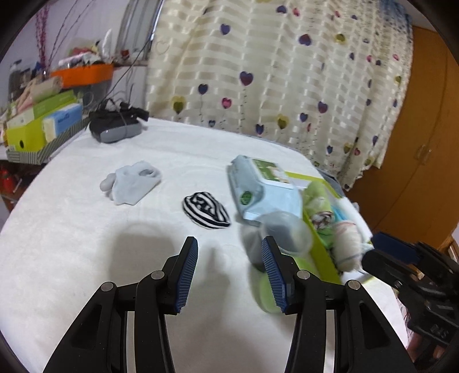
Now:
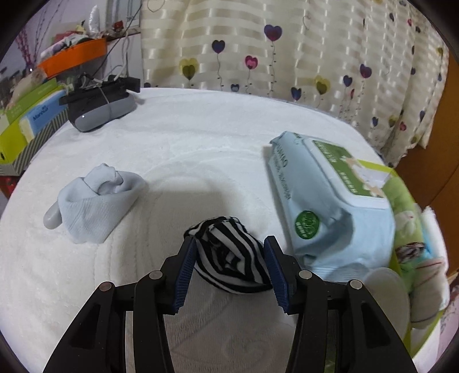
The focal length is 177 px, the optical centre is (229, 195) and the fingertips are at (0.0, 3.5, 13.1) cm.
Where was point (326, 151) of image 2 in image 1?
[259, 164]
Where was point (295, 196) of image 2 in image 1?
[241, 185]
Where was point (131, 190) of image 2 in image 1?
[155, 177]
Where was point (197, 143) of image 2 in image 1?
[186, 161]
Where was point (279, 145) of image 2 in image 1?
[235, 162]
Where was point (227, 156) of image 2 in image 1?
[205, 169]
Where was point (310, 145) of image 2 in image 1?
[250, 161]
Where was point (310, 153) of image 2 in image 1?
[249, 165]
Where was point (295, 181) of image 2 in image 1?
[241, 178]
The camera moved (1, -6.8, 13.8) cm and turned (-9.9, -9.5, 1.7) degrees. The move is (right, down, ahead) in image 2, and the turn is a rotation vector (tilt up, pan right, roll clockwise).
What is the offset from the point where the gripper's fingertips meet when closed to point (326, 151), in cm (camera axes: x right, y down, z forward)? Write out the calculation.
Match in image 1: (259, 164)
Lens distortion: too large to triangulate
Depth ≈ 13.9 cm
Right of the camera ≈ 8.8 cm
Down from the camera ≈ -3.9 cm
Offset = (right, down, depth) - fingertips = (8.8, -3.9, 13.9) - (0.0, 3.5, 13.1) = (8.8, -7.4, 0.8) cm
Between the fingers? no
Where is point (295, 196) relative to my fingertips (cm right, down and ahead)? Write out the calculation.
Match in image 1: (241, 185)
Lens distortion: small
With the camera's turn undone = (241, 185) rotated by (9.9, 9.5, -1.7) degrees = (271, 152)
Disparity in y = 152 - 196 = -44 px
Pixels from centre = 152 - 195 = -43 px
Depth = (focal length * move down - pixels from centre * move ahead) / disparity = (177 * (-6.8) - (-43) * 13.8) / (-44) = (-1203.6 - (-593.4)) / (-44) = -610.2 / (-44) = 13.9 cm
Right of the camera ≈ 5.4 cm
Down from the camera ≈ 0.1 cm
Offset = (right, down, depth) - fingertips = (5.4, 0.1, 13.9) - (0.0, 3.5, 13.1) = (5.4, -3.4, 0.8) cm
Between the fingers? no
